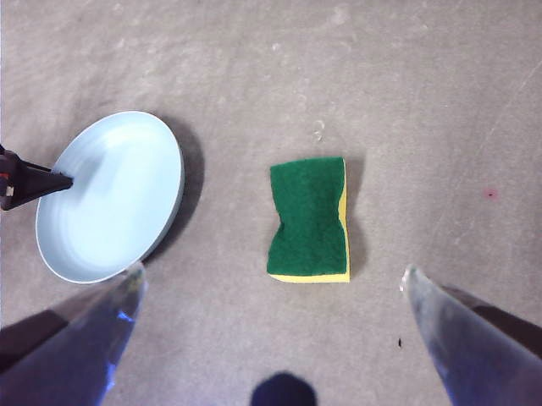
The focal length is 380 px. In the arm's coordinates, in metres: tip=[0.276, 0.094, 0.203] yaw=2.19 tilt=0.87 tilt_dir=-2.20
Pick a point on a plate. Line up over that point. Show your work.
Plate: pixel (111, 199)
Spot straight below the gripper: (361, 335)
Error right in the image ≈ -0.270 m
Error up in the image ≈ 0.155 m
Image right, in the arm's axes = (cos(yaw), sin(yaw)) = (cos(2.19), sin(2.19)) = (-0.580, 0.814)
Image up, in the arm's axes = (-sin(yaw), cos(yaw)) = (-0.814, -0.580)
Move = error right × image right + error up × image up = -0.270 × (-0.580, 0.814) + 0.155 × (-0.814, -0.580) = (0.030, -0.310) m
Goal = tip + move = (0.276, 0.094) + (0.030, -0.310) = (0.306, -0.216) m
Length of the move = √(0.030² + (-0.310)²) = 0.311 m
Already lined up (within 0.02 m)? 0.311 ≥ 0.02, so no
